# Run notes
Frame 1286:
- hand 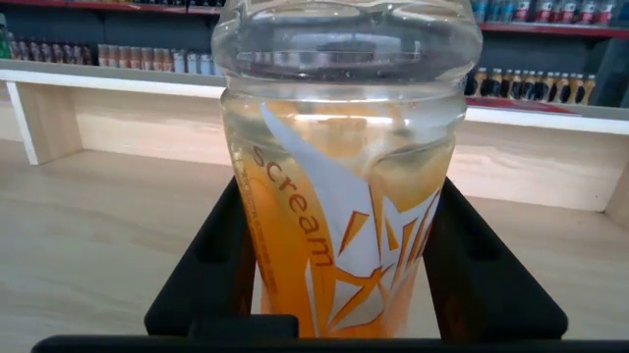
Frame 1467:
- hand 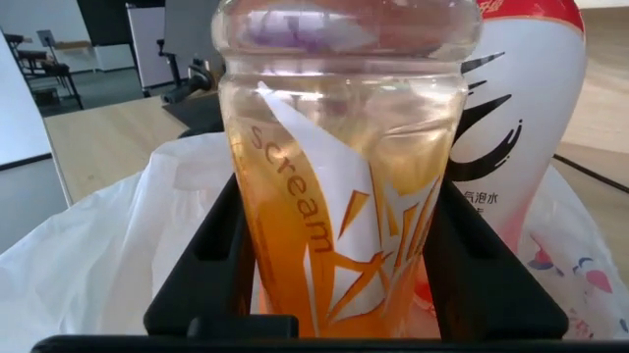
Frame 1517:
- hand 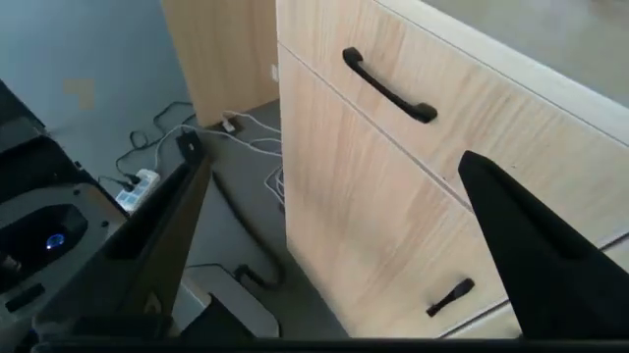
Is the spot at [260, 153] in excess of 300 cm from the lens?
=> no
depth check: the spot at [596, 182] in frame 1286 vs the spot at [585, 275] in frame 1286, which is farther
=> the spot at [596, 182] in frame 1286
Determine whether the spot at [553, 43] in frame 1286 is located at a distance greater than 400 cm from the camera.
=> no
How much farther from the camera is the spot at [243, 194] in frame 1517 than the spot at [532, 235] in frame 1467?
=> 102.4 cm
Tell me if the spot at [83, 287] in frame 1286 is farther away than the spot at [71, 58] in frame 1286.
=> no
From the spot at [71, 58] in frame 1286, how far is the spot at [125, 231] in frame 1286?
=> 237.4 cm
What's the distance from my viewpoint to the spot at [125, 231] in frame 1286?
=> 43.2 cm
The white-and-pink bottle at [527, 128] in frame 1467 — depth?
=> 11.5 cm
